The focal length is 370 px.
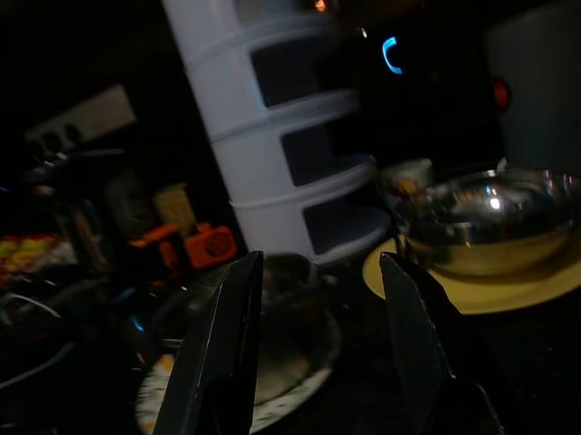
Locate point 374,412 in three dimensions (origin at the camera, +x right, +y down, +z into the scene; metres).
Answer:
(0.056, 0.136, 0.243)

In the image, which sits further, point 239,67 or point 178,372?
point 239,67

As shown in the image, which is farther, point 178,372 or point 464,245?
point 464,245

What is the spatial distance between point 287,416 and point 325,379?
0.128 ft

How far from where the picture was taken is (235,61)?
1.456 feet

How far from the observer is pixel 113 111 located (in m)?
0.839

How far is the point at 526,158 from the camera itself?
0.476 metres

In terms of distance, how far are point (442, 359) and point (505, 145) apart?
1.715 ft

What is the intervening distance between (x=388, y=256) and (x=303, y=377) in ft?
0.683

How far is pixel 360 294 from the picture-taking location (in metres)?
0.397

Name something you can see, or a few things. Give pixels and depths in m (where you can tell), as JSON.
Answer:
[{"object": "rack", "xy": [271, 135], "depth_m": 0.461}, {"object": "bowl", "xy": [486, 218]}, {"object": "orange gadget", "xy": [191, 249], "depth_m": 0.641}]

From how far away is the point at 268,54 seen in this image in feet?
1.539

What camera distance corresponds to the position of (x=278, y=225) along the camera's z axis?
1.626ft

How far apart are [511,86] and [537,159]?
0.098 m

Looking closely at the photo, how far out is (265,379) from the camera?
0.884 feet

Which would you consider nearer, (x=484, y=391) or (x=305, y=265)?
(x=484, y=391)

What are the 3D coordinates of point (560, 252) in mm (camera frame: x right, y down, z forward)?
(243, 40, 330)

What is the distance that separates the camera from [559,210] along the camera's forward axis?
0.306 meters
